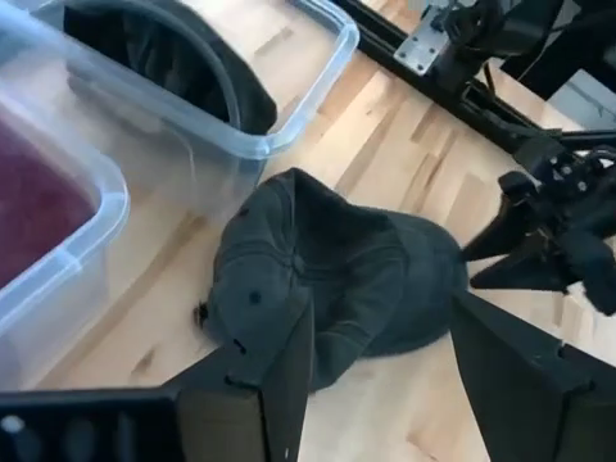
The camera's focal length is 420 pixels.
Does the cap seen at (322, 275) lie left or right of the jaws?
The answer is left.
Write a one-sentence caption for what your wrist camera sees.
A crumpled dark cap lies on a wooden table beside clear plastic bins, with another robot gripper nearby.
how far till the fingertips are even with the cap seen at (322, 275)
The cap seen at (322, 275) is 26.2 cm ahead.
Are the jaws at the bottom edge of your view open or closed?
They are open.
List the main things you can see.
dark caps, clear plastic bins, wooden tabletop, robot grippers, black rail
